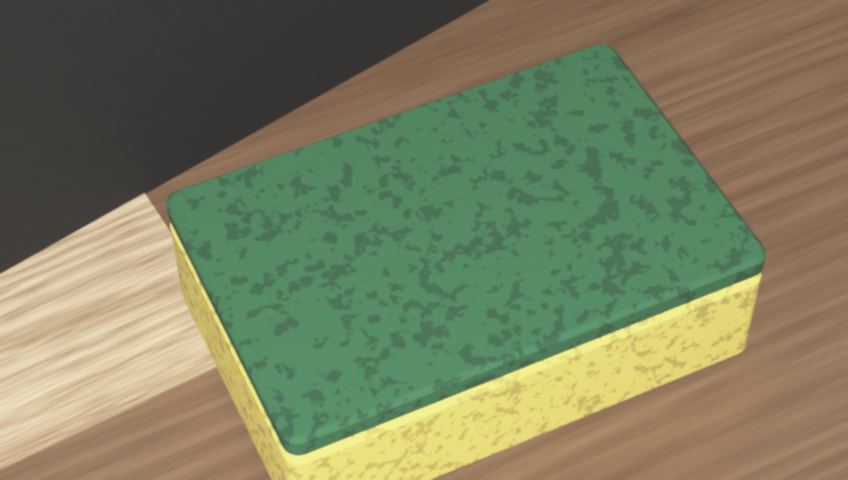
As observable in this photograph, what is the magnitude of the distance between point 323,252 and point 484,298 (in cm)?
3.4

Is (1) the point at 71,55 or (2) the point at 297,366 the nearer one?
(2) the point at 297,366

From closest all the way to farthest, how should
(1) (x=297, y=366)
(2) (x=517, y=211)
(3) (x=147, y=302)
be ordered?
(1) (x=297, y=366), (2) (x=517, y=211), (3) (x=147, y=302)

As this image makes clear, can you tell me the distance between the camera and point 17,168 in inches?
15.18

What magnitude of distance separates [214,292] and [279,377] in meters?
0.03

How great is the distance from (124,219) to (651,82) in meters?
0.13

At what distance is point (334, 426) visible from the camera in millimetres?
338

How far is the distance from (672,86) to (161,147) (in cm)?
12.3

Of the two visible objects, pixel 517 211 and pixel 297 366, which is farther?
pixel 517 211

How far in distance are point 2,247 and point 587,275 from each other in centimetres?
13.0

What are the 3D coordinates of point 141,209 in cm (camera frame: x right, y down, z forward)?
(-6.4, -0.7, 41.5)

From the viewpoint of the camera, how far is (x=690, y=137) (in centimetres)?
42.9

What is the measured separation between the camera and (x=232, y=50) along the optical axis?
406 mm

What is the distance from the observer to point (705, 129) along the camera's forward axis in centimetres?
43.0

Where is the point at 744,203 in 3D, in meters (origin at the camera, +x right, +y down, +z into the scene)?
(0.073, -0.008, 0.416)

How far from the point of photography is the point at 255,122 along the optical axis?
0.43m

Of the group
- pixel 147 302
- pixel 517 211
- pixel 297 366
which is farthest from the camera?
pixel 147 302

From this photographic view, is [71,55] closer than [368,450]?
No

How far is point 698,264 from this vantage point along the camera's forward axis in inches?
14.22

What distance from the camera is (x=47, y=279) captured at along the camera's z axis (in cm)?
40.3

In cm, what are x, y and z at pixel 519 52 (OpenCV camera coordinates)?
(2.3, -4.6, 44.7)

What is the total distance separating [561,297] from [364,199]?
0.152ft

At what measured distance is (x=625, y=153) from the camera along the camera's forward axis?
380 mm
